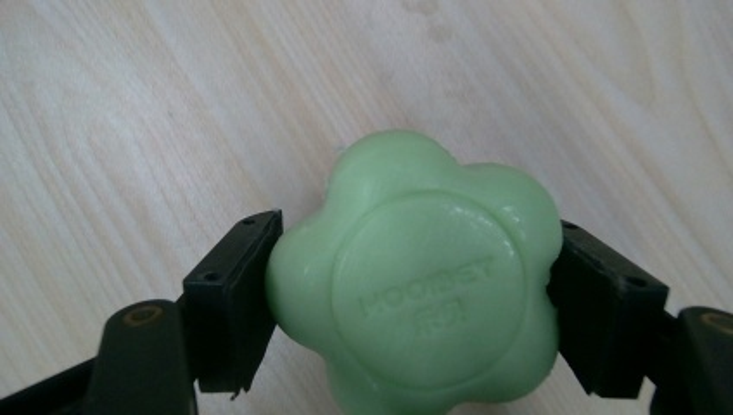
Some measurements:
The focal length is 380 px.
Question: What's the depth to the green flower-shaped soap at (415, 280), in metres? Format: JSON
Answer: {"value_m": 0.068}

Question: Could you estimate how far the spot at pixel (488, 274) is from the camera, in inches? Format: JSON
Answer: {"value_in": 2.7}

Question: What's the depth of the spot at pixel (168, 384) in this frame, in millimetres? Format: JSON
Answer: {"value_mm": 50}

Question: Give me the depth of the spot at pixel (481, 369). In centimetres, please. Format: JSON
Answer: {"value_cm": 7.1}

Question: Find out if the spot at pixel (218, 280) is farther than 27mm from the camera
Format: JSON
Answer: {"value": true}

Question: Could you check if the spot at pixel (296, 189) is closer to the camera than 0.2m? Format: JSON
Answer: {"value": true}

